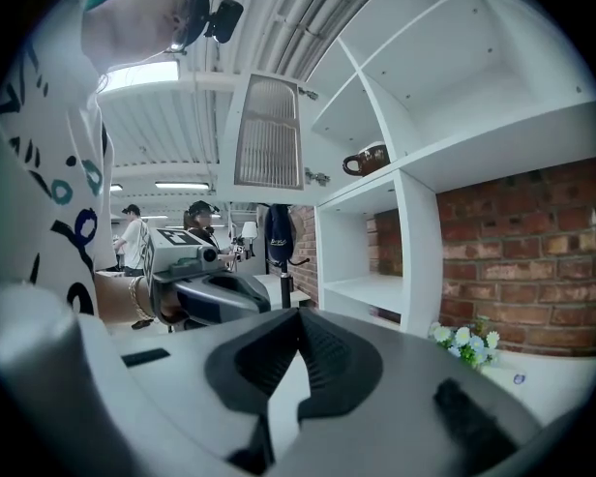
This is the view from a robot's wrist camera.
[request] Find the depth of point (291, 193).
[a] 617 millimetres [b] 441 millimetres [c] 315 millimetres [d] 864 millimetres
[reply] b
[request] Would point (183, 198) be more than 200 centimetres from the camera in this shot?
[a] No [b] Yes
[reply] b
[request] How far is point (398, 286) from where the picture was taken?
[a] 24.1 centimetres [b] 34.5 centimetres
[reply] b
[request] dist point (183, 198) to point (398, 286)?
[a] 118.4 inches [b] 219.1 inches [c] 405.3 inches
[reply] b
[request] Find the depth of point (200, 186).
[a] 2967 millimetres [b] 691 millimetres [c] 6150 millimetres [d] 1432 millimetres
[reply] a
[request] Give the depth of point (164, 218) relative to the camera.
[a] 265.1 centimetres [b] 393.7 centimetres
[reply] b
